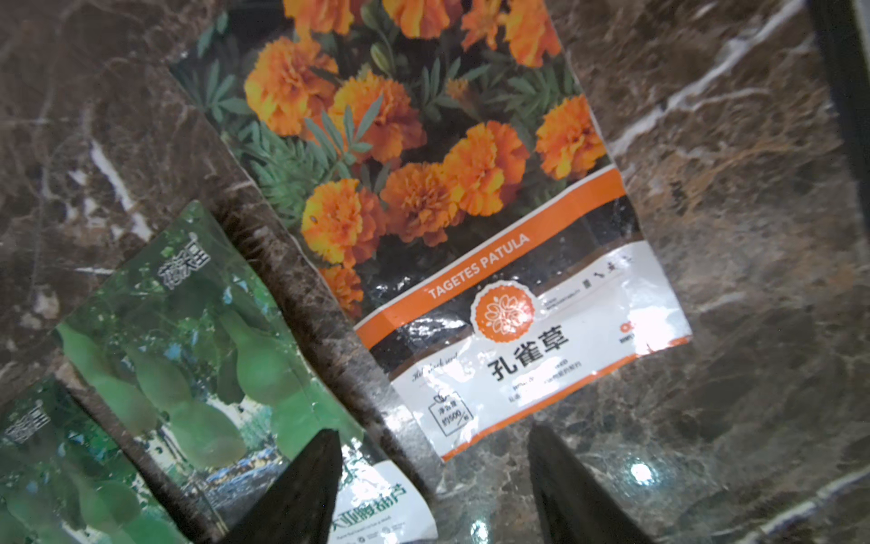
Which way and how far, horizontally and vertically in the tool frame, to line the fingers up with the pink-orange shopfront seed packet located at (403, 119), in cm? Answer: 1.2 centimeters left, 8.4 centimeters up.
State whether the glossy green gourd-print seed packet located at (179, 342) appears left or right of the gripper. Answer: Left.
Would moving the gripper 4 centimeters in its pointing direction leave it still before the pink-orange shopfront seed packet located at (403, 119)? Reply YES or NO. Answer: YES.
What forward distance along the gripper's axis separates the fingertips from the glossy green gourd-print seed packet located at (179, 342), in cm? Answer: Approximately 4.4 centimeters.
